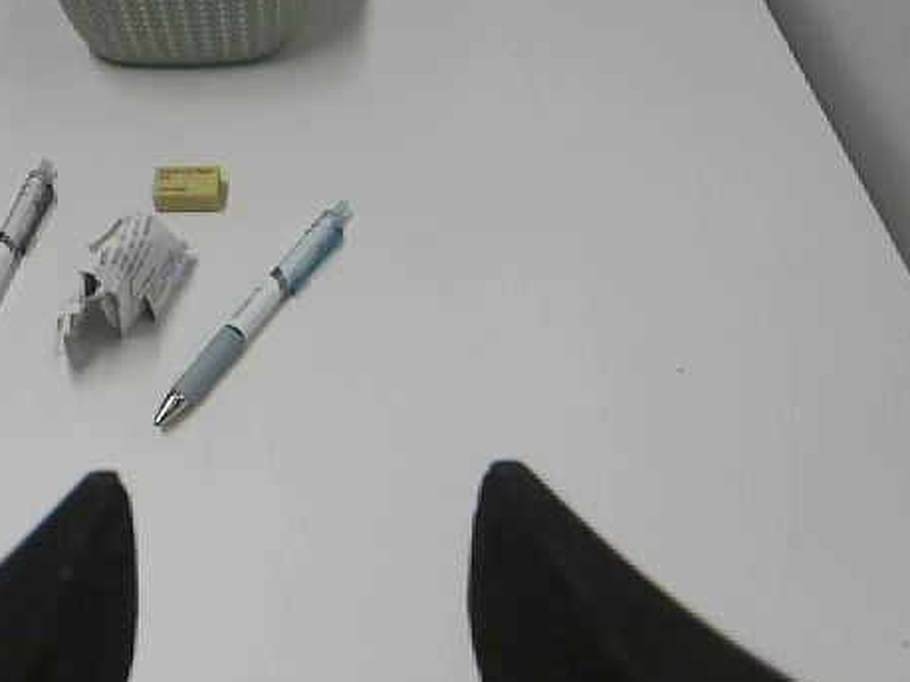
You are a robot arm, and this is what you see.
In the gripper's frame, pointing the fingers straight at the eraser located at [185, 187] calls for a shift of 5 cm left and 5 cm down.
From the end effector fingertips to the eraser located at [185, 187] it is 37 cm.
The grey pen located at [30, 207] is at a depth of 47 cm.
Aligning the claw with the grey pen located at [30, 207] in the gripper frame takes 13 cm left and 6 cm down.
